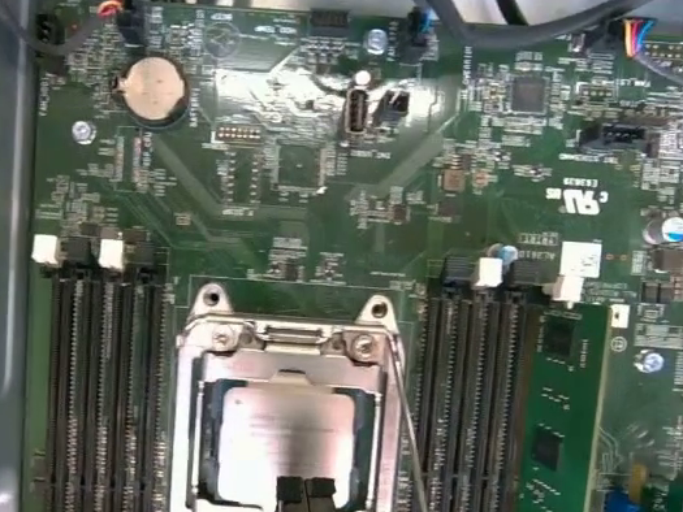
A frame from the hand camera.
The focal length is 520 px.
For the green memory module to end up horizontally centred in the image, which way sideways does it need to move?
left
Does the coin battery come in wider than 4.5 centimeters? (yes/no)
No.
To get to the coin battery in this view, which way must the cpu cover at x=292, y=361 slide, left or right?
left
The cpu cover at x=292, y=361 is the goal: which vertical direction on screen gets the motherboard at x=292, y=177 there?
down
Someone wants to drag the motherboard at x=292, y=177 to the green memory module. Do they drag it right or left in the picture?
right
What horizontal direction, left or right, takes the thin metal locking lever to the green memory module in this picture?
right
